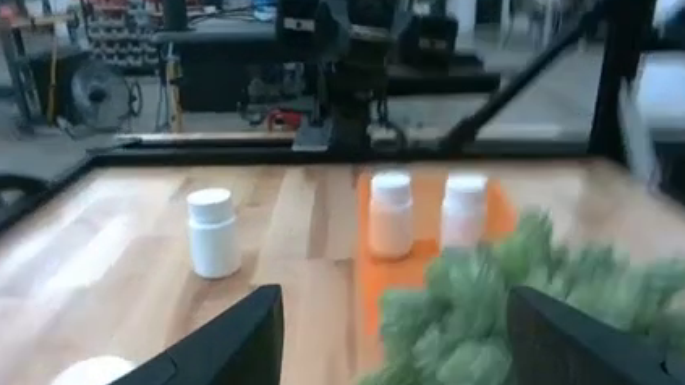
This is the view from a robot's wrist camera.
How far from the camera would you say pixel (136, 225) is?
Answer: 55.6 cm
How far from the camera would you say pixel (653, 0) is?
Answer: 65.5 cm
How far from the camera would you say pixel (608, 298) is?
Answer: 18.7 cm
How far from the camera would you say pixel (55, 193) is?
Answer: 63.5 cm
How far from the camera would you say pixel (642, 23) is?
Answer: 66.9 cm
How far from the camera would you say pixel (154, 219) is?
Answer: 56.7 cm
